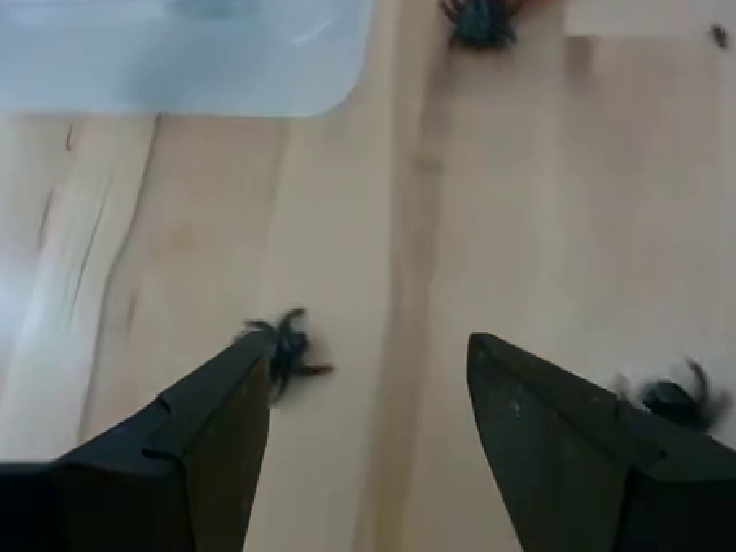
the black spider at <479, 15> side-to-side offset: 1.6 inches to the right
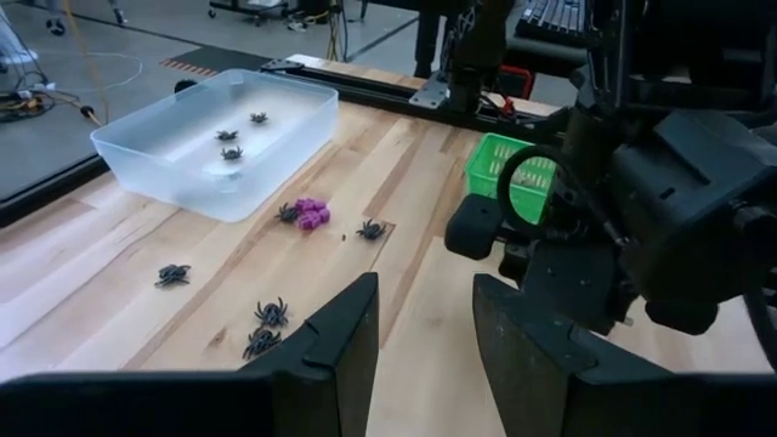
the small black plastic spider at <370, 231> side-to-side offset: 1.3 inches to the left
